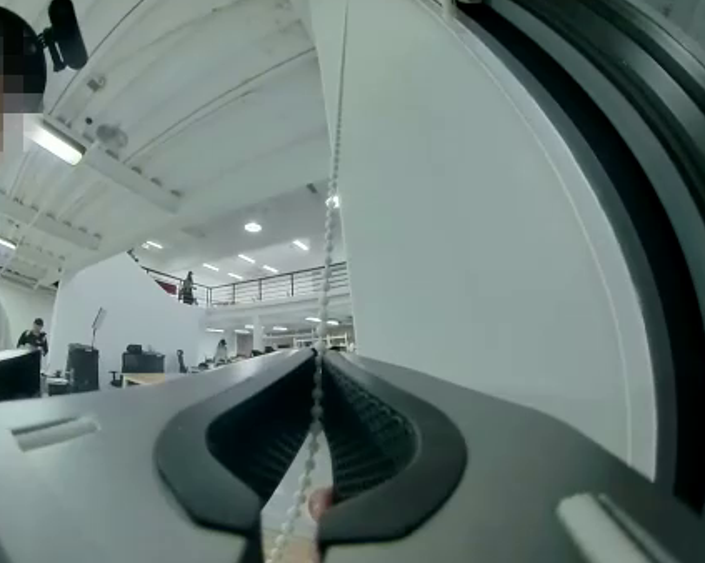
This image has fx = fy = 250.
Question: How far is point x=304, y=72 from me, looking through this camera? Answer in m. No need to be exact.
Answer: 1.08 m, roughly.

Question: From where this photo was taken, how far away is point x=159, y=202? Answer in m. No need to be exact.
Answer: That's 1.77 m.

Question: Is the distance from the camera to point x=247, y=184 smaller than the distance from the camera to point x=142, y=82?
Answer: No

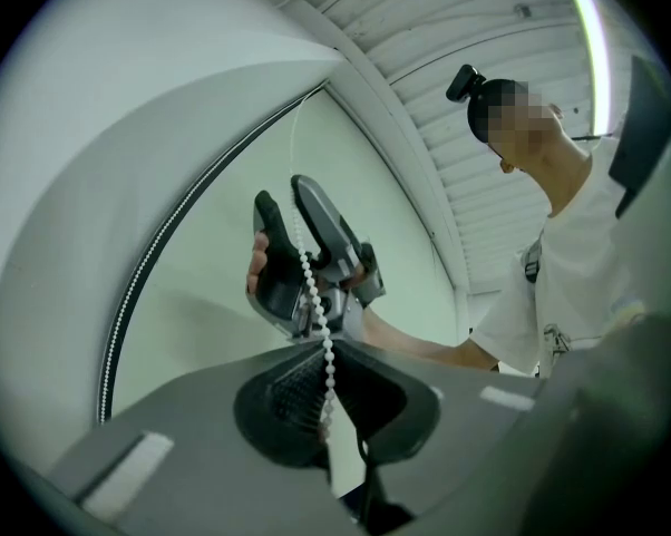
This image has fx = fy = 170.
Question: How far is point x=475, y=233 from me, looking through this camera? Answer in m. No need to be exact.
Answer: 1.84 m, roughly.

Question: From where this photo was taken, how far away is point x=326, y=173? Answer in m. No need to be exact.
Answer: That's 0.52 m.

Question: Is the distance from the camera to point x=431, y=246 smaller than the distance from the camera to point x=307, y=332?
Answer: No

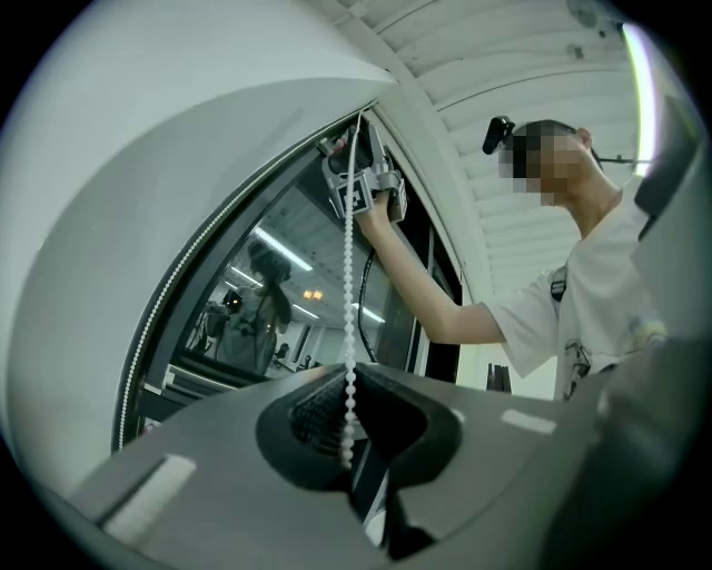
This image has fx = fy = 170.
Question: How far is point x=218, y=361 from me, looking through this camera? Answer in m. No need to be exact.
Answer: 0.24 m, roughly.

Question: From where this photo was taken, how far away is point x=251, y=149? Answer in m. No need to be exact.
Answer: That's 0.26 m.

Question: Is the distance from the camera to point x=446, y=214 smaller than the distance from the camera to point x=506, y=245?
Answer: Yes

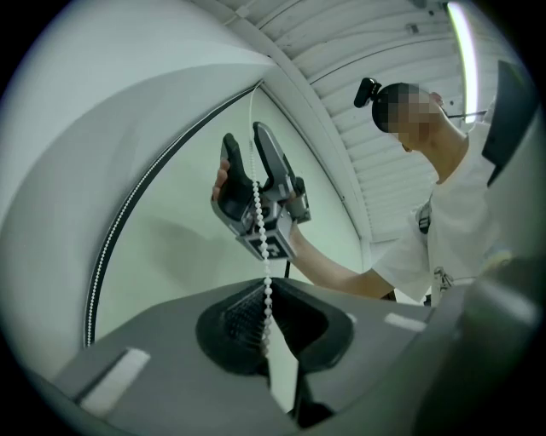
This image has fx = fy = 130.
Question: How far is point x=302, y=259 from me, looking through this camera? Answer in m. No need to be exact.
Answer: 0.23 m, roughly.

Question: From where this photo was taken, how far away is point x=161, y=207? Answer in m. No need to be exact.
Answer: That's 0.22 m.

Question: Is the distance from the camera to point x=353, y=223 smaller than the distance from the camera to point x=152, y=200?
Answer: No

